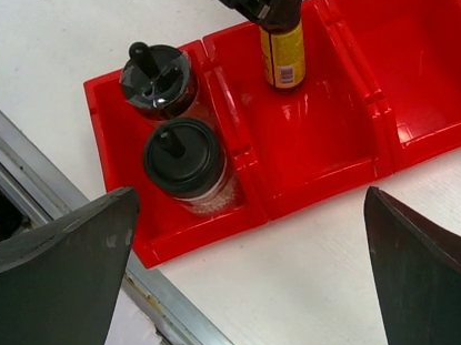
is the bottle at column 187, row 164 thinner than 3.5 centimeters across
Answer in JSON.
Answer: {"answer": false}
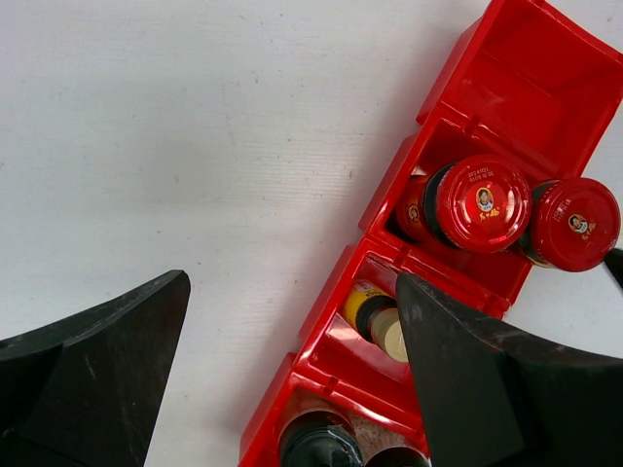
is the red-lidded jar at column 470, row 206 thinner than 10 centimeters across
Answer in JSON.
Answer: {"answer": true}
